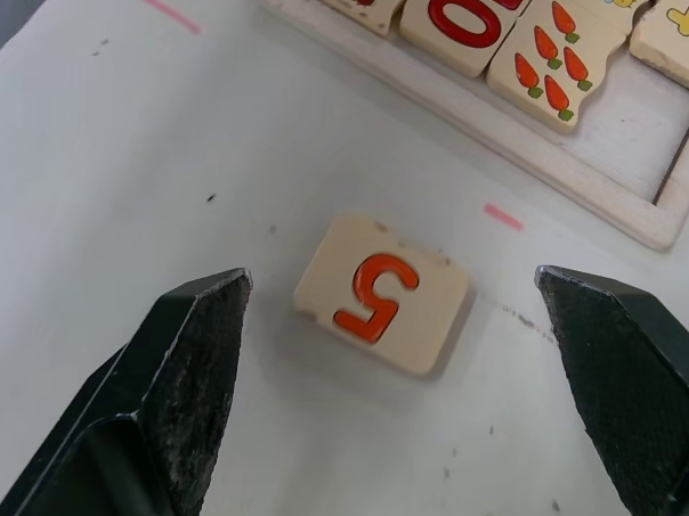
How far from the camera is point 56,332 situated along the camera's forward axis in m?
0.10

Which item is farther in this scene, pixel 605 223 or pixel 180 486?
pixel 605 223

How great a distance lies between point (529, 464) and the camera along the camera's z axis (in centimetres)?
10.1

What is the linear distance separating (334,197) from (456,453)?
6.7cm

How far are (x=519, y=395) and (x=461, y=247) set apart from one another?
0.04 meters

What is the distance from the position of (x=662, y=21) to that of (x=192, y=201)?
138mm

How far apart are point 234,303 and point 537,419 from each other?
0.07 m

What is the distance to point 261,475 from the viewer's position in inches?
3.84

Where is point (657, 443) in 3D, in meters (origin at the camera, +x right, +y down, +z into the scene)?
(0.046, 0.027, 0.064)

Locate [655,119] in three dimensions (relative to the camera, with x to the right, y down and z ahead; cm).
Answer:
(8.6, -3.8, 12.0)

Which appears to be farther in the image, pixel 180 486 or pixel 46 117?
pixel 46 117

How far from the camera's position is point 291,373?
0.10m

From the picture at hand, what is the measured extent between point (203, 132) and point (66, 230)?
41mm

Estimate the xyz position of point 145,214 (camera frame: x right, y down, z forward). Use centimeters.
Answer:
(-4.9, -1.1, 11.0)

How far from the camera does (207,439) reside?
0.07 metres

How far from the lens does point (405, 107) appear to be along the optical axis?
0.12 metres

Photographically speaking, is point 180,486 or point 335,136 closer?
point 180,486

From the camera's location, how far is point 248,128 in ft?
0.38

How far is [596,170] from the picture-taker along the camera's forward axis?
0.12 metres

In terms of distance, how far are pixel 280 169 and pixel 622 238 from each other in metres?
0.09

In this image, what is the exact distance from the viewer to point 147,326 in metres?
0.07
